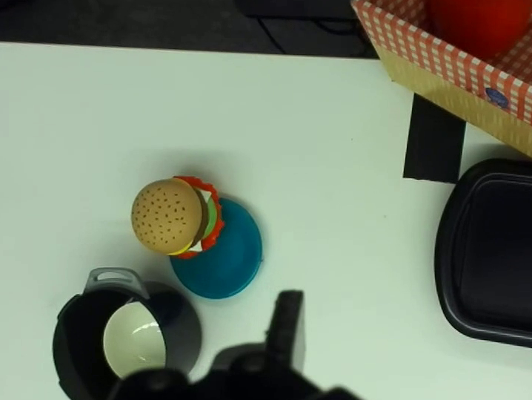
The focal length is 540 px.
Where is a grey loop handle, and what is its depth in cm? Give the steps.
Pixel: (115, 277)
Edge pixels: (88, 277), (143, 284)
Apparent size = √((143 - 88)² + (284 - 277)²) = 55 px
True size ≈ 5.1 cm
Depth = focal length × true size / apparent size = 540 × 5.1 / 55 = 50.1 cm
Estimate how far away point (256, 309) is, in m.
0.550
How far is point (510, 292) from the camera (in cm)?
48.9
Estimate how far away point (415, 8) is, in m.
0.459
